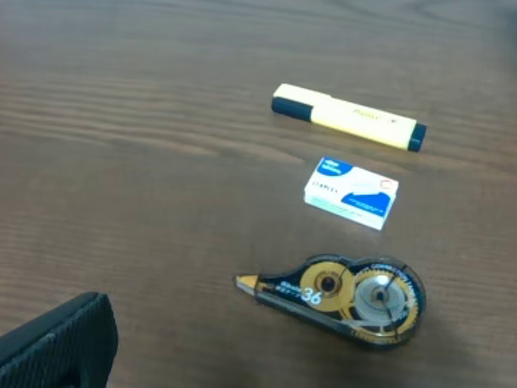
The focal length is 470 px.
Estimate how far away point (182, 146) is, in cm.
33.2
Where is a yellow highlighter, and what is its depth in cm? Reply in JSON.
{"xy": [298, 103], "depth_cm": 35.0}
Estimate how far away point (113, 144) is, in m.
0.330
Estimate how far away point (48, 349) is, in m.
0.074
